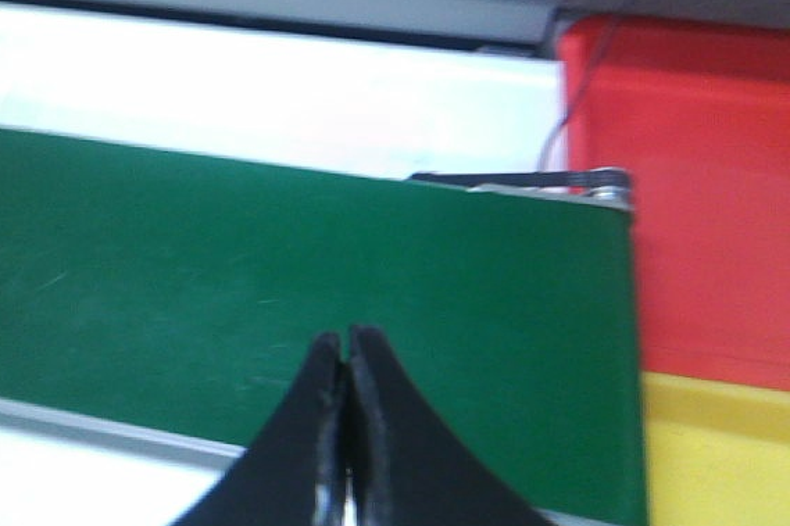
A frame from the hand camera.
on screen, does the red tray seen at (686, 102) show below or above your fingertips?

The red tray seen at (686, 102) appears above the fingertips in the frame.

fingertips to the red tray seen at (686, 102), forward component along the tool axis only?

37.1 centimetres along the approach axis.

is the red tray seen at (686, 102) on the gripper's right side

Yes.

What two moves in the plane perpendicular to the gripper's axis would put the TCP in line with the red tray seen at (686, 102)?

It's 23.2 centimetres right and 3.4 centimetres down in the gripper's frame.

